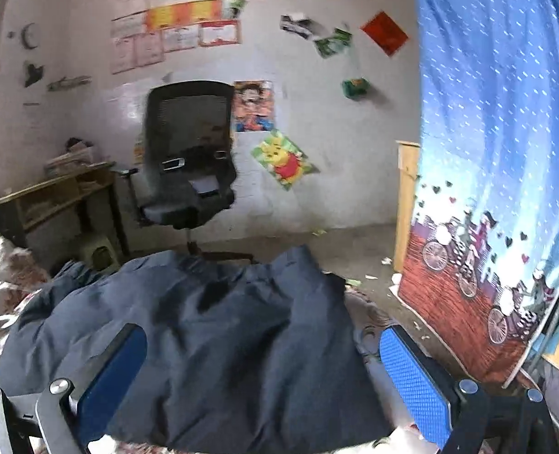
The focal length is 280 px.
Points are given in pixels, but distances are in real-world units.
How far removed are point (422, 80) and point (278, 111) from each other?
1.21m

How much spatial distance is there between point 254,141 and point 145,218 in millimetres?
1034

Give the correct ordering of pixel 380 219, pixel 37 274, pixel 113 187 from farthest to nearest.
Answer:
1. pixel 380 219
2. pixel 113 187
3. pixel 37 274

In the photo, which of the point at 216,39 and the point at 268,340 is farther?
the point at 216,39

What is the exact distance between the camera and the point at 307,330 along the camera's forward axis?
11.74 inches

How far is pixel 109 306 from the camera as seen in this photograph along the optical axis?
312 mm

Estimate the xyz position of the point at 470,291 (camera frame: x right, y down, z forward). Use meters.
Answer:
(0.588, 0.184, 0.691)

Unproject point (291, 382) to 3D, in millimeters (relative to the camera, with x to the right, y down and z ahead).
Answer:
(13, 153, 246)

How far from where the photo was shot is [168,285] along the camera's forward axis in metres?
0.34

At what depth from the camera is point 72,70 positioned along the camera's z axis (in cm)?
143.4

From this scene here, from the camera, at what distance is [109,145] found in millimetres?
1696

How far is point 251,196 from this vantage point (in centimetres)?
200.4

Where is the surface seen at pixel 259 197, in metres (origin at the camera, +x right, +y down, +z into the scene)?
(-0.146, -0.213, 2.016)

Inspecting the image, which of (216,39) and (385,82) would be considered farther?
(385,82)

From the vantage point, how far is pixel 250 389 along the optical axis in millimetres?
243

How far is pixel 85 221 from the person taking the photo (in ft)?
5.85

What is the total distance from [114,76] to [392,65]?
2.10 meters

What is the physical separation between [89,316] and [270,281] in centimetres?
26.6

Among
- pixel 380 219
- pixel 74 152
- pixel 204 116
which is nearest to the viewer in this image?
pixel 204 116

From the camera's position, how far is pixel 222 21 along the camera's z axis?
5.133ft

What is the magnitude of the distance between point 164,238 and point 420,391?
82.87 inches

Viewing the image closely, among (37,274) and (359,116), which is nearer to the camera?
(37,274)

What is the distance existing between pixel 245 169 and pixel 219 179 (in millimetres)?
765
